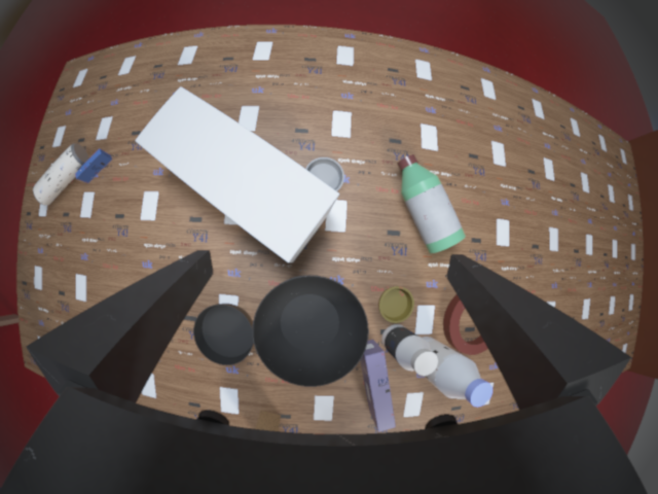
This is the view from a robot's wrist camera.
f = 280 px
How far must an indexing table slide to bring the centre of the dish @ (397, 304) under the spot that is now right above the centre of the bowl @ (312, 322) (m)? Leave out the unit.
0.128
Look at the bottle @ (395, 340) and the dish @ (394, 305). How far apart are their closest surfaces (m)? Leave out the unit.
0.007
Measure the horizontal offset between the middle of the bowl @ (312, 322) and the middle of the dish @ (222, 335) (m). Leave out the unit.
0.124
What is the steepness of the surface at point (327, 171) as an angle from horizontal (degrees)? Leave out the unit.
1
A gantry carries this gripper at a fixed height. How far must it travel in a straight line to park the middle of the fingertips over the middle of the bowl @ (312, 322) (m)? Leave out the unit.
0.088
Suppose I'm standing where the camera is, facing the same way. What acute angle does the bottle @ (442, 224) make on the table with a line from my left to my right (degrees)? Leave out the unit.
64
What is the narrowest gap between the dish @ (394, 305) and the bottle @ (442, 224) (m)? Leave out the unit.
0.062
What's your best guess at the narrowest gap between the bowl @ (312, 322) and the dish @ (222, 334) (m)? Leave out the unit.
0.012
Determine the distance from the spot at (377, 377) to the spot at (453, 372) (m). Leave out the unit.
0.103
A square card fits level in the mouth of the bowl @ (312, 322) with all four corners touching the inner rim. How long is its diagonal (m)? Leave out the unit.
0.143
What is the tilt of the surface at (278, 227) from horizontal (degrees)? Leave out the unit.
0
